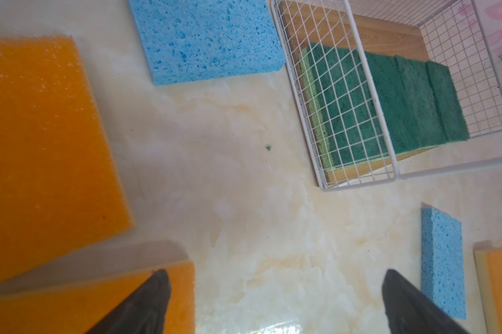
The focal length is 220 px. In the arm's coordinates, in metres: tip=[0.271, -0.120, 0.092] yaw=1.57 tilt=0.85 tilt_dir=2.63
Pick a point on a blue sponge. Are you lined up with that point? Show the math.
Blue sponge: pixel (203, 22)
Going straight down, the gripper lands at: (218, 255)
Offset right in the picture ≈ -0.027 m
Offset up in the picture ≈ 0.171 m
Picture right, in the arm's axes = (cos(yaw), sin(yaw)) = (cos(1.57), sin(1.57)) = (0.001, 1.000)
Picture up, in the arm's axes = (-sin(yaw), cos(yaw)) = (-1.000, 0.001)
Move = offset right × picture right + offset up × picture up = -0.027 × (0.001, 1.000) + 0.171 × (-1.000, 0.001) = (-0.171, -0.027) m
New position = tip + move = (0.271, -0.120) + (-0.171, -0.027) = (0.100, -0.147) m
Length of the move = √((-0.171)² + (-0.027)²) = 0.173 m
Lined up (within 0.02 m)? 0.173 ≥ 0.02, so no
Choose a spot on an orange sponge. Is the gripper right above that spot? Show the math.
Orange sponge: pixel (50, 203)
Going straight down, the gripper lands at: (218, 255)
Offset right in the picture ≈ -0.095 m
Offset up in the picture ≈ 0.034 m
Picture right, in the arm's axes = (cos(yaw), sin(yaw)) = (cos(1.57), sin(1.57)) = (0.001, 1.000)
Picture up, in the arm's axes = (-sin(yaw), cos(yaw)) = (-1.000, 0.001)
Move = offset right × picture right + offset up × picture up = -0.095 × (0.001, 1.000) + 0.034 × (-1.000, 0.001) = (-0.034, -0.095) m
New position = tip + move = (0.271, -0.120) + (-0.034, -0.095) = (0.237, -0.215) m
Length of the move = √((-0.034)² + (-0.095)²) = 0.101 m
Lined up (within 0.02 m)? 0.101 ≥ 0.02, so no
